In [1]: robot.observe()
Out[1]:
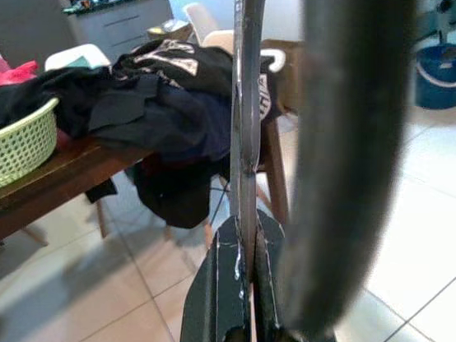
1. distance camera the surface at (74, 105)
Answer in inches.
22.2
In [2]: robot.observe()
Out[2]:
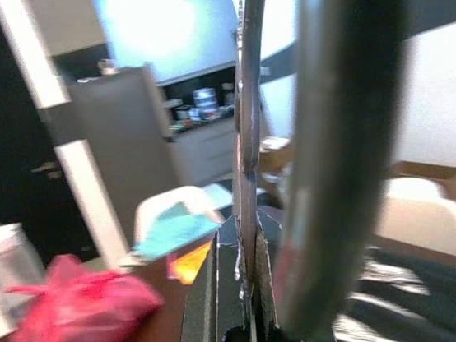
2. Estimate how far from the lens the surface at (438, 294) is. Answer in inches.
12.7
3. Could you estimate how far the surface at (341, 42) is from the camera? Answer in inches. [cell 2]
2.6
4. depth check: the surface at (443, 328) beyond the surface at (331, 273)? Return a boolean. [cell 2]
true
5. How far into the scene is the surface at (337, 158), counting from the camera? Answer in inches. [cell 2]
3.0
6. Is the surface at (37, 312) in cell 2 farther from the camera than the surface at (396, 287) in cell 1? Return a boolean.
false
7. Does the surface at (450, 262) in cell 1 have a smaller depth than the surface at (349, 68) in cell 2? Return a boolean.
false
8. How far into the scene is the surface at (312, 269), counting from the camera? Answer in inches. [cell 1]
3.2
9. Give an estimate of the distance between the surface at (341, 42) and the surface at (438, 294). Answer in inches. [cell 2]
13.5
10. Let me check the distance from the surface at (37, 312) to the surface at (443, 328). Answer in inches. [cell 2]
18.0
